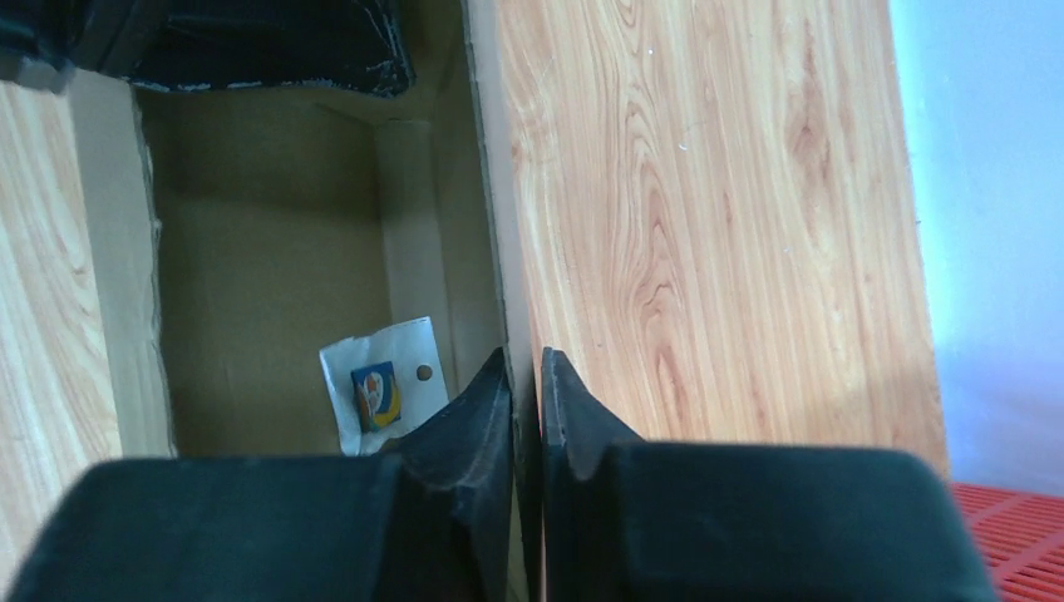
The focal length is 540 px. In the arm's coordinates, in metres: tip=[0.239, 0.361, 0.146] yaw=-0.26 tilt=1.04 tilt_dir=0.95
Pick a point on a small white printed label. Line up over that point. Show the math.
Small white printed label: pixel (382, 395)
Where the gripper would land: (384, 350)
Offset right in the image: about -0.002 m
Offset up in the image: about -0.021 m
Image right, in the arm's axes = (cos(yaw), sin(yaw)) = (cos(-0.26), sin(-0.26)) = (0.966, -0.257)
Image up, in the arm's axes = (-sin(yaw), cos(yaw)) = (0.257, 0.966)
Move = offset right * image right + offset up * image up = -0.002 * (0.966, -0.257) + (-0.021) * (0.257, 0.966) = (-0.007, -0.020) m
Goal = tip + move = (0.239, 0.361) + (-0.007, -0.020) = (0.232, 0.341) m
Distance to move = sqrt((-0.007)^2 + (-0.020)^2) = 0.021 m
Lined up to begin with (within 0.02 m)? 0.021 >= 0.02, so no
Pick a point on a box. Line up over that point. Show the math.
Box: pixel (264, 252)
Where the gripper would land: (384, 350)
Offset right in the image: about -0.053 m
Offset up in the image: about 0.043 m
Image right, in the arm's axes = (cos(yaw), sin(yaw)) = (cos(-0.26), sin(-0.26)) = (0.966, -0.257)
Image up, in the arm's axes = (-sin(yaw), cos(yaw)) = (0.257, 0.966)
Move = offset right * image right + offset up * image up = -0.053 * (0.966, -0.257) + 0.043 * (0.257, 0.966) = (-0.040, 0.055) m
Goal = tip + move = (0.239, 0.361) + (-0.040, 0.055) = (0.199, 0.416) m
Distance to move = sqrt((-0.040)^2 + 0.055^2) = 0.068 m
Lined up to begin with (within 0.02 m)? 0.068 >= 0.02, so no
